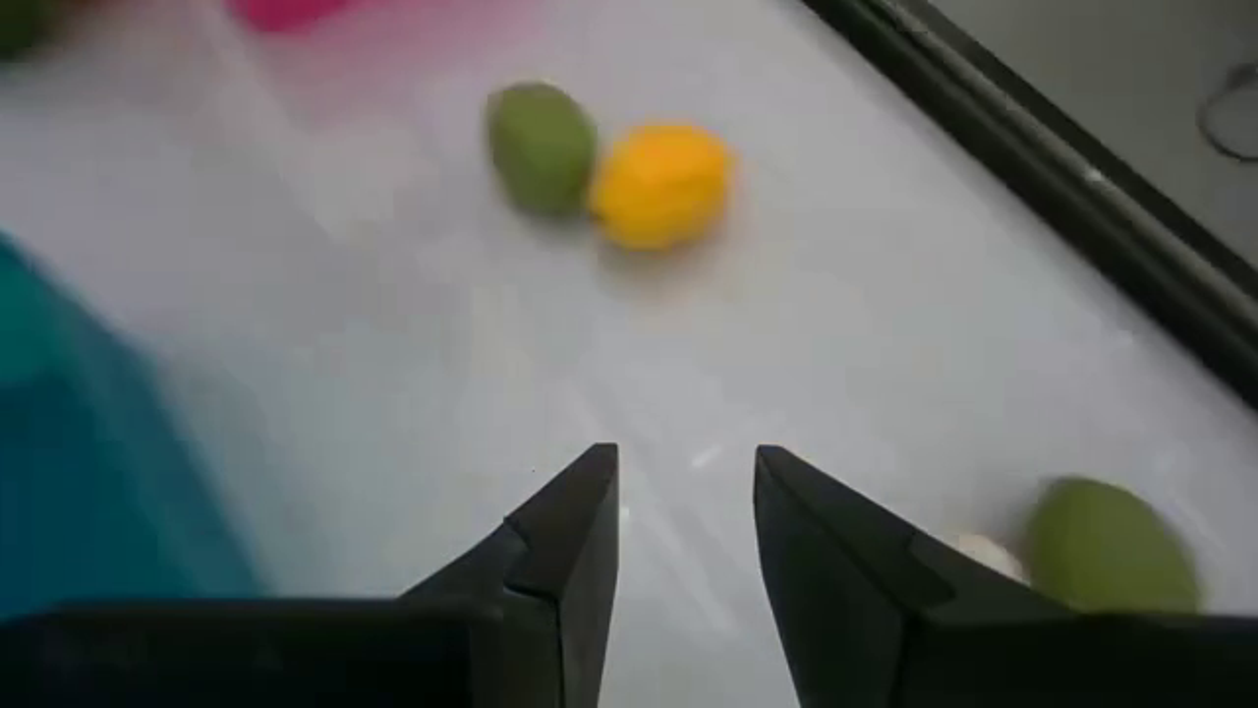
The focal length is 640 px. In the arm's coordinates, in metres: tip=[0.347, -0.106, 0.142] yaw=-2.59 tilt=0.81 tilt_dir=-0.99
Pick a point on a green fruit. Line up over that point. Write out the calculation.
Green fruit: pixel (1107, 553)
Spot straight below the gripper: (673, 573)
Gap right in the image: about 0.144 m
Gap up in the image: about 0.002 m
Image right, in the arm's axes = (cos(yaw), sin(yaw)) = (cos(-2.59), sin(-2.59)) = (-0.852, -0.524)
Image up, in the arm's axes = (-sin(yaw), cos(yaw)) = (0.524, -0.852)
Move = gap right * image right + gap up * image up = 0.144 * (-0.852, -0.524) + 0.002 * (0.524, -0.852) = (-0.122, -0.077) m
Target = tip + move = (0.347, -0.106) + (-0.122, -0.077) = (0.225, -0.183) m
Distance to move = sqrt((-0.122)^2 + (-0.077)^2) = 0.144 m
Lined up to begin with (within 0.02 m)? 0.144 >= 0.02, so no
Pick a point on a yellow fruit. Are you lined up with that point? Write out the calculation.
Yellow fruit: pixel (661, 179)
Spot straight below the gripper: (673, 573)
Gap right in the image: about -0.002 m
Gap up in the image: about 0.147 m
Image right, in the arm's axes = (cos(yaw), sin(yaw)) = (cos(-2.59), sin(-2.59)) = (-0.852, -0.524)
Image up, in the arm's axes = (-sin(yaw), cos(yaw)) = (0.524, -0.852)
Move = gap right * image right + gap up * image up = -0.002 * (-0.852, -0.524) + 0.147 * (0.524, -0.852) = (0.079, -0.124) m
Target = tip + move = (0.347, -0.106) + (0.079, -0.124) = (0.426, -0.230) m
Distance to move = sqrt(0.079^2 + (-0.124)^2) = 0.147 m
Lined up (within 0.02 m)? 0.147 >= 0.02, so no
